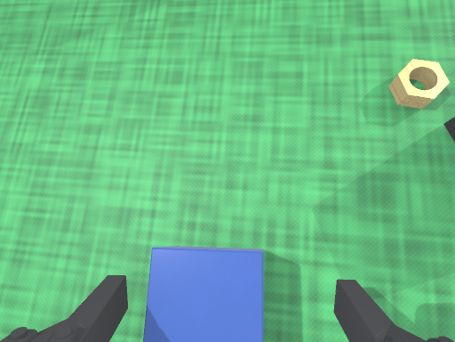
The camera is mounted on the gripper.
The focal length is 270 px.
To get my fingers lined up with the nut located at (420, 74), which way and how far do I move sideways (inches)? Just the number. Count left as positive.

-4.9

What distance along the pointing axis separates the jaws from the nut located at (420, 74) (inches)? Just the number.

2.8

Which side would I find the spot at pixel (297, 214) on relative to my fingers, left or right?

right

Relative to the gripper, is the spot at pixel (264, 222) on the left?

nope

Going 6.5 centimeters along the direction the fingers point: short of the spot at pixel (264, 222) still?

nope

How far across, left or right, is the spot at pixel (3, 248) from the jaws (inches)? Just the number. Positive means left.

6.2

